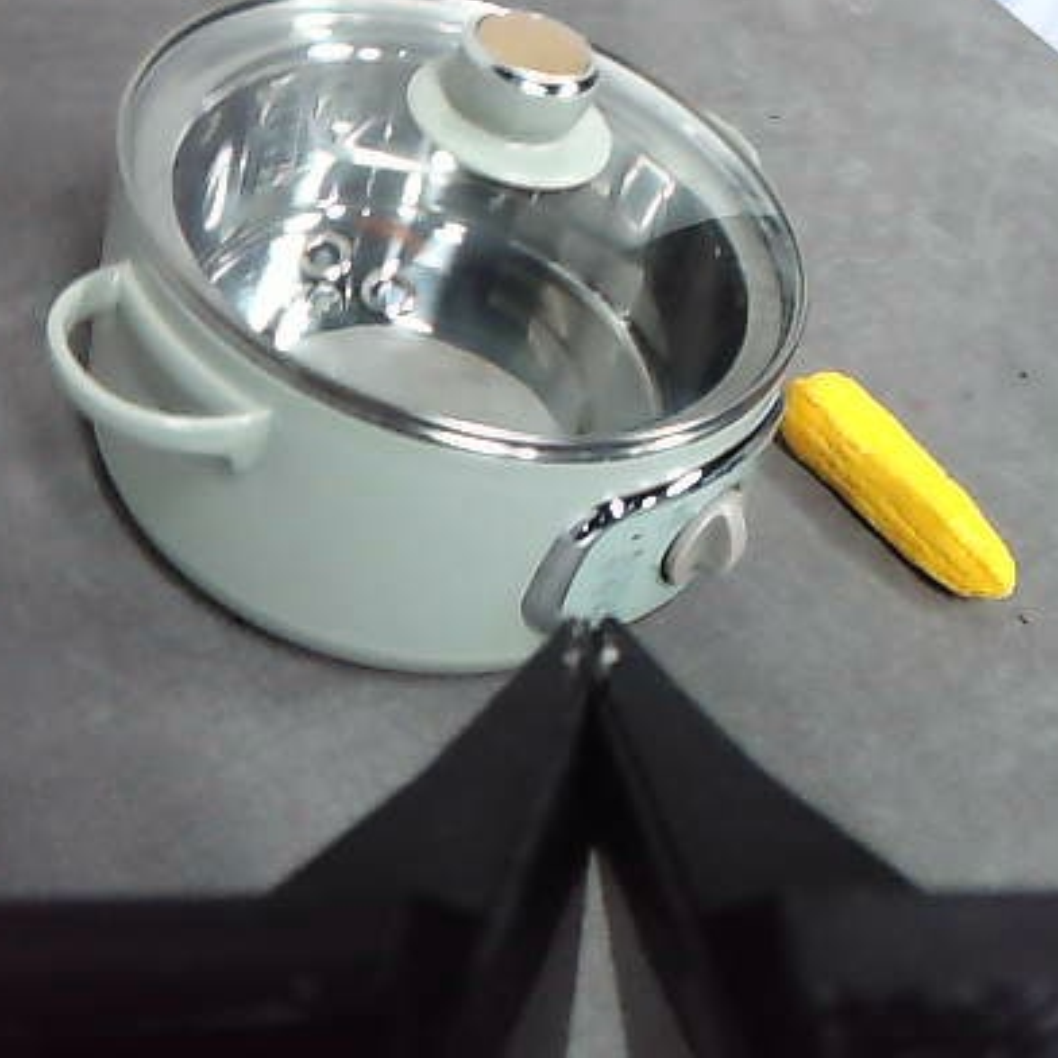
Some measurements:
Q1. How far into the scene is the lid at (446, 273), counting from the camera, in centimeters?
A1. 52.6 centimeters

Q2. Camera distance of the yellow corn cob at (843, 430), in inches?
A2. 21.8 inches

